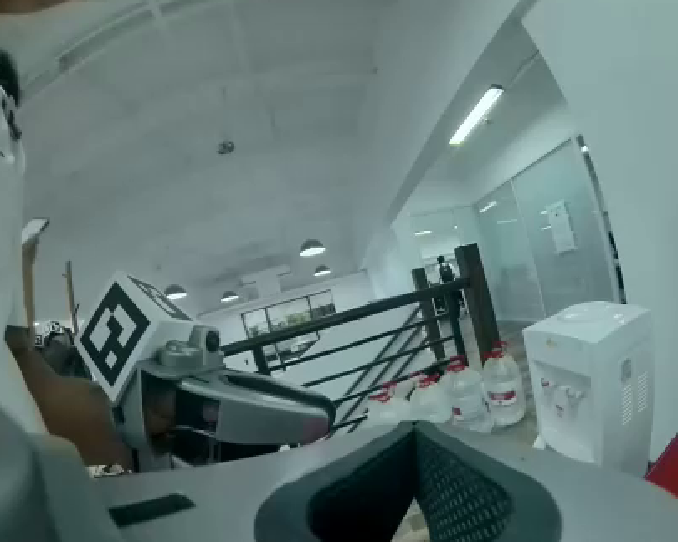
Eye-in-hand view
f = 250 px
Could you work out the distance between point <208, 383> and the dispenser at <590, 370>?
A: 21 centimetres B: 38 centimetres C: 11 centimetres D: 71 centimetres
D
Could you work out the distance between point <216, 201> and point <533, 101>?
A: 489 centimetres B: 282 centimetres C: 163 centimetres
A
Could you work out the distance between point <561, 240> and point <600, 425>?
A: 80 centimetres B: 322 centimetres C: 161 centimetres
B
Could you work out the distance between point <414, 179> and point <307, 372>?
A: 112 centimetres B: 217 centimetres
B
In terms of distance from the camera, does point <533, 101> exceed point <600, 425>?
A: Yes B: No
A
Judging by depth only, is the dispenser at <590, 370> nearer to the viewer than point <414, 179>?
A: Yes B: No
A
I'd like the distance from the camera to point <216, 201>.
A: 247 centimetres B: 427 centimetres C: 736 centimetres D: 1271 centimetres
B
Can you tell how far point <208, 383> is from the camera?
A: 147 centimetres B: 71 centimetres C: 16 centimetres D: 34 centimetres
C
